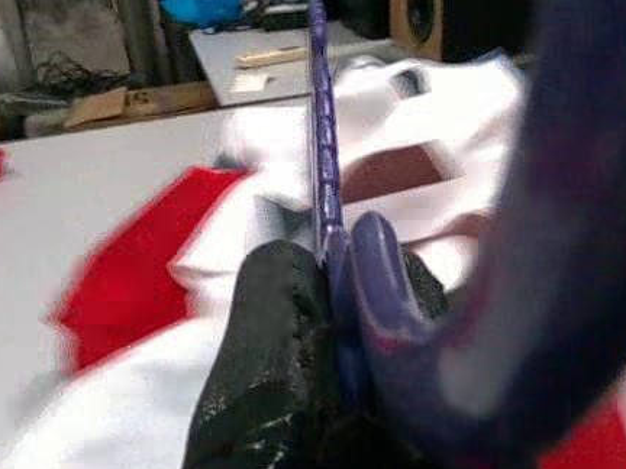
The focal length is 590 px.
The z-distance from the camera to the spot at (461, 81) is 31.0 centimetres.
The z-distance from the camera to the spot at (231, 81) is 91.8 centimetres.
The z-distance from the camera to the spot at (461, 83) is 30.7 centimetres.
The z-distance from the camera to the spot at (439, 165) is 24.0 centimetres.
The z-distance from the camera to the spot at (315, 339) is 6.7 centimetres.
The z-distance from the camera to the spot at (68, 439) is 22.0 centimetres.
